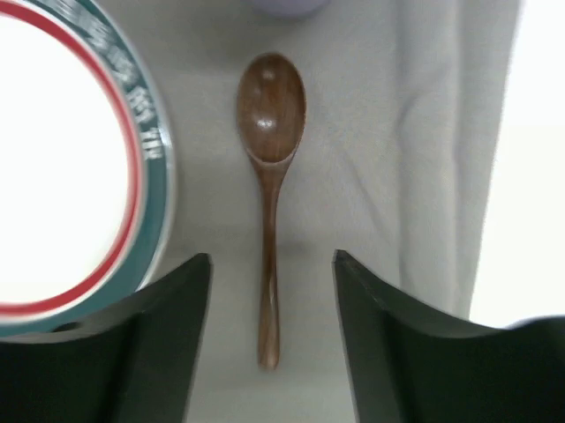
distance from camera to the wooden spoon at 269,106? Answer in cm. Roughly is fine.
17 centimetres
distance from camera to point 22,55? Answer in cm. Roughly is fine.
18 centimetres
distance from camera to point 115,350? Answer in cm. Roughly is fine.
7 centimetres
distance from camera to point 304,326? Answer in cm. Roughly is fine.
20 centimetres
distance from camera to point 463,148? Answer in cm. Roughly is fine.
19 centimetres
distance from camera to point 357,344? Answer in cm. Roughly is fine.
10 centimetres
